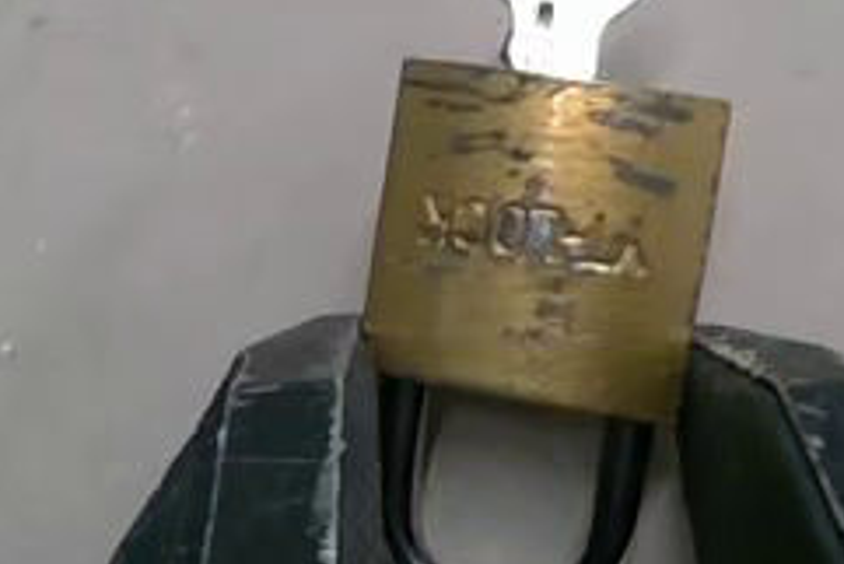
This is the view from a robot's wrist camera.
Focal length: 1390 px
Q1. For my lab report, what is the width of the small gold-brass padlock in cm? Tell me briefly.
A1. Best guess: 2.4 centimetres.

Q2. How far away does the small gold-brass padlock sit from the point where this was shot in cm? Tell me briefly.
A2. Estimated at 10.0 centimetres.

